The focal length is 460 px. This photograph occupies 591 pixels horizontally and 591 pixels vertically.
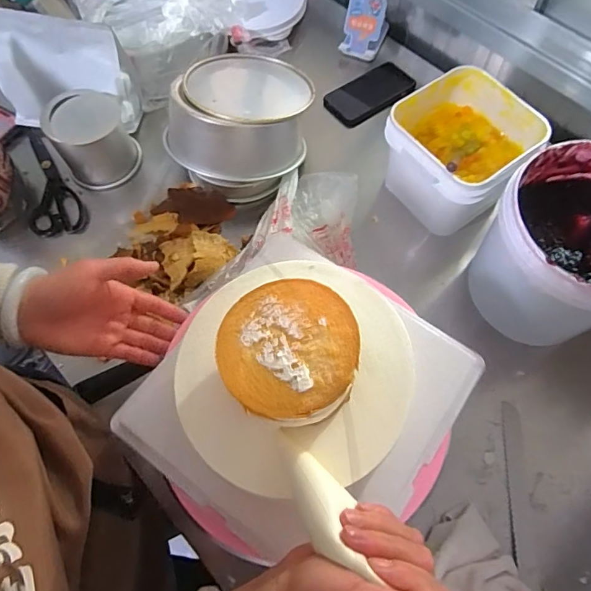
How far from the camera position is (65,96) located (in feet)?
2.173

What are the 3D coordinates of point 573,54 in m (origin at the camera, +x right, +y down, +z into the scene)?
(0.415, -0.358, 0.655)

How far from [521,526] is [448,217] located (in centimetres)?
40.8

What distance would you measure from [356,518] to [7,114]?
2.678 ft

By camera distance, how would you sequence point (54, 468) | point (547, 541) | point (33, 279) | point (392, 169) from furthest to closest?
point (392, 169) > point (547, 541) > point (33, 279) > point (54, 468)

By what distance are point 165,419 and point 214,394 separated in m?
0.091

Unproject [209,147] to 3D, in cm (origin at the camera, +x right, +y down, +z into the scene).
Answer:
(-11.3, -19.7, 61.5)

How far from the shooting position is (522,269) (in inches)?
19.08

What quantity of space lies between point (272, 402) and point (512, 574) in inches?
14.76

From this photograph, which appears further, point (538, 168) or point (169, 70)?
point (169, 70)

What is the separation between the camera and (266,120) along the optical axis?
1.974 ft

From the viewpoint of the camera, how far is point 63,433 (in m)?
0.366

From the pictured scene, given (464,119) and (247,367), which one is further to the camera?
(464,119)

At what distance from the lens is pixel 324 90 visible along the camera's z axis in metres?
0.788

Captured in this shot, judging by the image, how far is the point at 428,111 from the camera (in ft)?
2.166

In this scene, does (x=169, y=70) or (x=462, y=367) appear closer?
(x=462, y=367)

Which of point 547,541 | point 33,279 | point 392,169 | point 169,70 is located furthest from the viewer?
point 169,70

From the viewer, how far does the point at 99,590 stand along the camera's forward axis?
1.405 feet

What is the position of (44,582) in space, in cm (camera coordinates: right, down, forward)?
(-14.7, 16.8, 28.2)

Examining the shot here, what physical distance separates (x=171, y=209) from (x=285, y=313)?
0.425 meters

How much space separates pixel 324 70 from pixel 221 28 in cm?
20.1

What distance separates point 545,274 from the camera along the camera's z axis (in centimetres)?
45.8

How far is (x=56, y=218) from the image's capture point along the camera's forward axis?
0.700 meters
